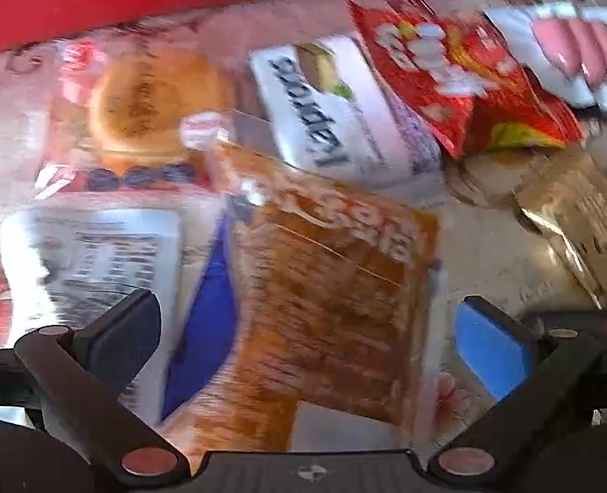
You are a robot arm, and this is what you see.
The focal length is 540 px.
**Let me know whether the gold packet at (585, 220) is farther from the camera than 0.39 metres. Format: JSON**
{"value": false}

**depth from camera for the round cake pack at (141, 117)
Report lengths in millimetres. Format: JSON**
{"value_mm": 176}

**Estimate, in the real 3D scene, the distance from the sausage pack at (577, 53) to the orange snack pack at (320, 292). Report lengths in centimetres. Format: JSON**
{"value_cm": 18.2}

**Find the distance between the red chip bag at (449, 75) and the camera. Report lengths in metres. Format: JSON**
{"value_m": 0.201}

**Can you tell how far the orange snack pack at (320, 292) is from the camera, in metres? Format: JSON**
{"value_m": 0.152}

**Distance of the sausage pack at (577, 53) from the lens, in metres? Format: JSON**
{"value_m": 0.226}

